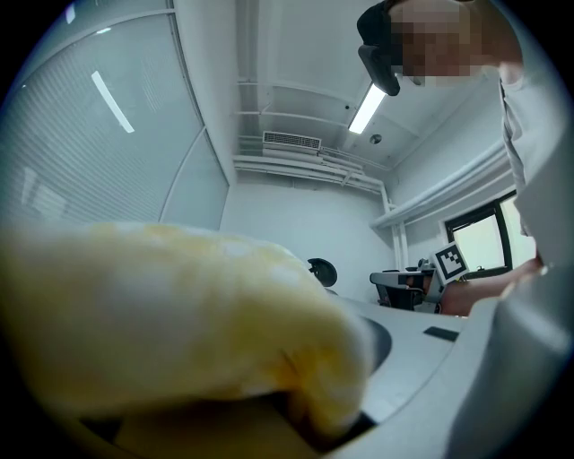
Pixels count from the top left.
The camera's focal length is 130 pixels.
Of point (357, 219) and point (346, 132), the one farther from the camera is point (357, 219).
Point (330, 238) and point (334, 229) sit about 0.20 metres from each other.
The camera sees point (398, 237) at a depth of 2.10 metres.
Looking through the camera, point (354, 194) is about 2.76 metres away.
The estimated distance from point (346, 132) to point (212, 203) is 2.44 metres.
